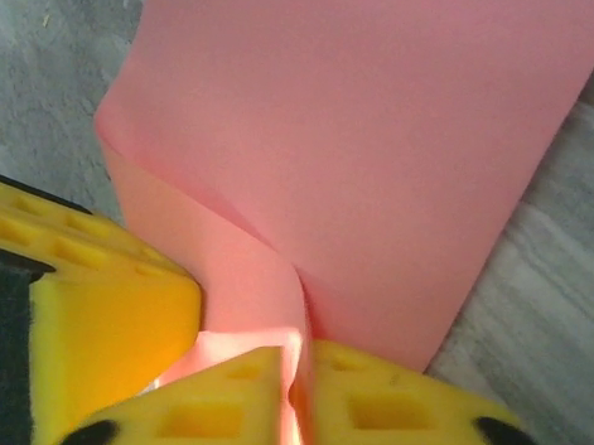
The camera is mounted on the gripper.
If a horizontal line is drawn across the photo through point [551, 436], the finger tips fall above it.
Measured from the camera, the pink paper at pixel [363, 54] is 8.8 cm away.
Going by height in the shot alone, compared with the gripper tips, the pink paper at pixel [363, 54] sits higher.
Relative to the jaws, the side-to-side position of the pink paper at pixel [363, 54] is 1.2 cm to the right.
